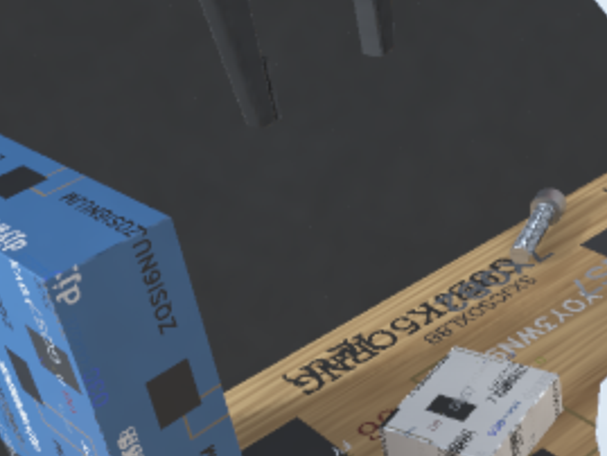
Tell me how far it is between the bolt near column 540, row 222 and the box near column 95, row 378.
43.3 centimeters
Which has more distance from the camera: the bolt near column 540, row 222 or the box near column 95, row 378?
The bolt
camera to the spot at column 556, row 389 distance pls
65.0 centimeters
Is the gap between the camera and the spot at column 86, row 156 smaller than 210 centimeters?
Yes
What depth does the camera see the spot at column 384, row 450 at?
65.0 centimeters
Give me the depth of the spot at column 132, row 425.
49.8 centimeters
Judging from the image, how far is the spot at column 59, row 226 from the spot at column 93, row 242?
2.6 centimeters
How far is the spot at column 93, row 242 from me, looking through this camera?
47.3 centimeters
